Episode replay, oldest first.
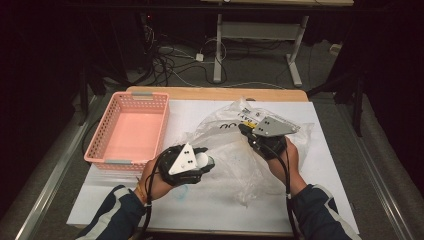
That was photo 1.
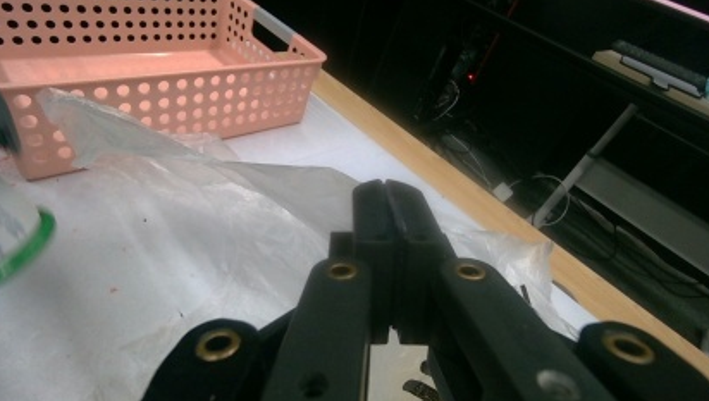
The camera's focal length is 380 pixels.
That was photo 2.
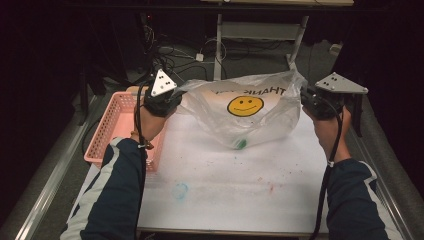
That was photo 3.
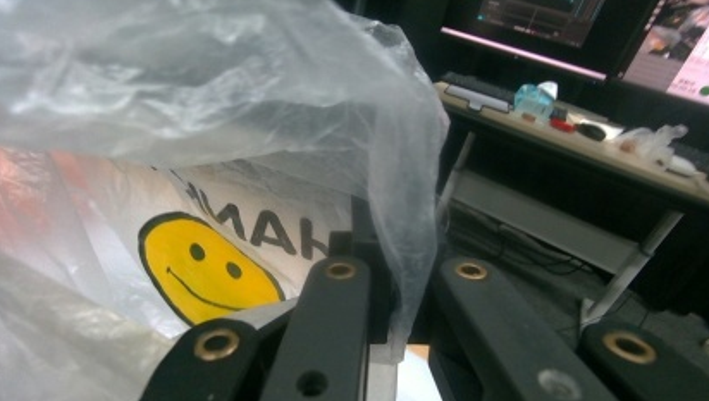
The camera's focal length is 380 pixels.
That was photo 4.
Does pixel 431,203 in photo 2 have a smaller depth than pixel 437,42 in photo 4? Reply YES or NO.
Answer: YES.
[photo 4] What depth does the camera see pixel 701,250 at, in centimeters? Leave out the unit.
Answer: 157.7
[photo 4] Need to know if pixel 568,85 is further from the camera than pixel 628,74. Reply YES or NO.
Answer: YES.
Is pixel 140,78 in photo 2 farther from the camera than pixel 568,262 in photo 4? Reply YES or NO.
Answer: NO.
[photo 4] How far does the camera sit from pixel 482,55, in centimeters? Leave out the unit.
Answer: 162.9
